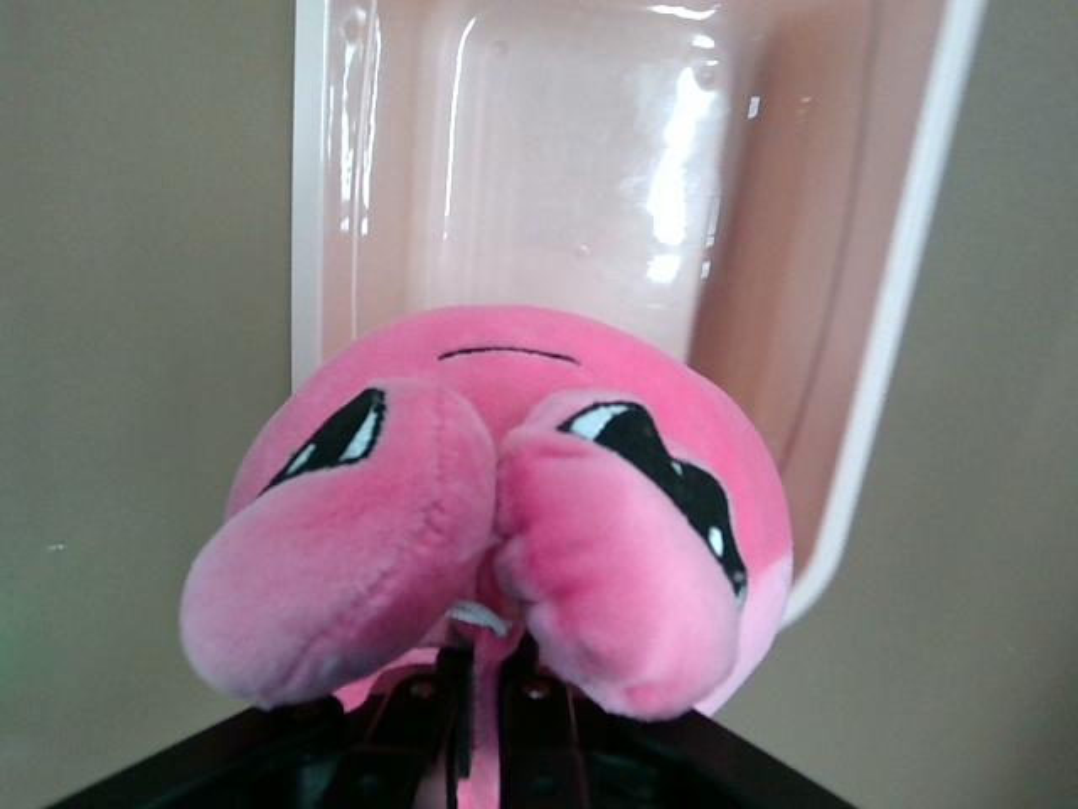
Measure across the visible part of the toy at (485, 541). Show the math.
Actual size ≈ 13.3 cm
Edge pixels: (261, 433), (751, 669)
Size in the image = √((751 - 261)² + (669 - 433)²) = 544 px
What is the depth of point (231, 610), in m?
0.09
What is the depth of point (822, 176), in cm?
31.1
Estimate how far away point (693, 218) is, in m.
0.38
